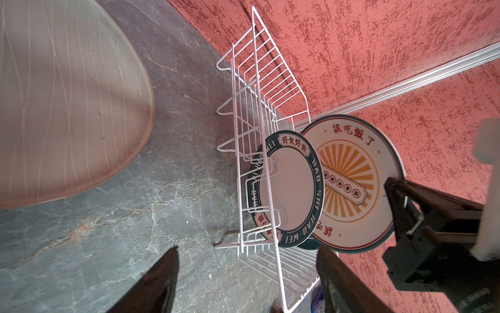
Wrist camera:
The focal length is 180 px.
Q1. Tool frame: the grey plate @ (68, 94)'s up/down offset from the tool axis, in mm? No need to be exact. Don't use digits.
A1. up sixty-two millimetres

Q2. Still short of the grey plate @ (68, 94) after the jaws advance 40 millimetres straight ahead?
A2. yes

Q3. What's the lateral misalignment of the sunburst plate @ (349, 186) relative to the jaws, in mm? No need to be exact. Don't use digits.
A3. right one hundred fifty-seven millimetres

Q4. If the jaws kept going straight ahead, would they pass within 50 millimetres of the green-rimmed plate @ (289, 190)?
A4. no

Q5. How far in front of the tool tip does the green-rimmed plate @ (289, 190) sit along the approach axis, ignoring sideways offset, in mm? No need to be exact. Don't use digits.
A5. one hundred seventy-five millimetres

